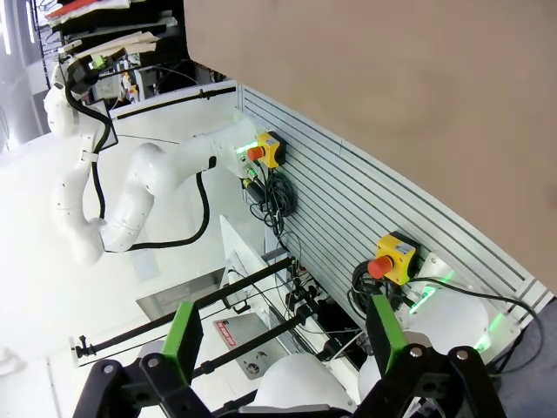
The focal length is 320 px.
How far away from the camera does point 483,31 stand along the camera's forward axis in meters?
0.225

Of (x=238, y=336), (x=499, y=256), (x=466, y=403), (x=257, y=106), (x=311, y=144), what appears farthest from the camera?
(x=238, y=336)

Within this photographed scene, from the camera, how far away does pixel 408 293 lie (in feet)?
2.098

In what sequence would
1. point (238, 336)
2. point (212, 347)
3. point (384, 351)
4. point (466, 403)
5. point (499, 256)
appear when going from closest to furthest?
point (466, 403) → point (384, 351) → point (499, 256) → point (238, 336) → point (212, 347)

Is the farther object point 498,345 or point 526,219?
point 498,345

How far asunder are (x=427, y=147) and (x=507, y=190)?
0.373 ft

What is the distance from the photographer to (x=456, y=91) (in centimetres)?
28.5

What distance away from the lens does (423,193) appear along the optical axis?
0.539 meters

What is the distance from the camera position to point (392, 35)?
323 mm

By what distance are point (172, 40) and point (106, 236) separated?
233.0cm

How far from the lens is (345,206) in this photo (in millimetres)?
765

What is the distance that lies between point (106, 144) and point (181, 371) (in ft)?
3.815

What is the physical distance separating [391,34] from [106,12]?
68.23 inches

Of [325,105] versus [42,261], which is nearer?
[325,105]

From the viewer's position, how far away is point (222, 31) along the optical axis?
67.6 cm

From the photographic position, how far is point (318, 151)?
77.6cm

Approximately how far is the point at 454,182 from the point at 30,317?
2235 millimetres

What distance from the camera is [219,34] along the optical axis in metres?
0.692

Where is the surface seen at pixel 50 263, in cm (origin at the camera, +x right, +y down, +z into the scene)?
(-128.8, 26.8, 144.4)

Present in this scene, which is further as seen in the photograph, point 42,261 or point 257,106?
point 42,261

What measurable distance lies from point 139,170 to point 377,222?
25.74 inches

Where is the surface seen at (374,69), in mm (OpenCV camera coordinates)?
(126, -192, 370)

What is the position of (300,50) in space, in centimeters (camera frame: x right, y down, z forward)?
(3.8, -27.7, 47.8)
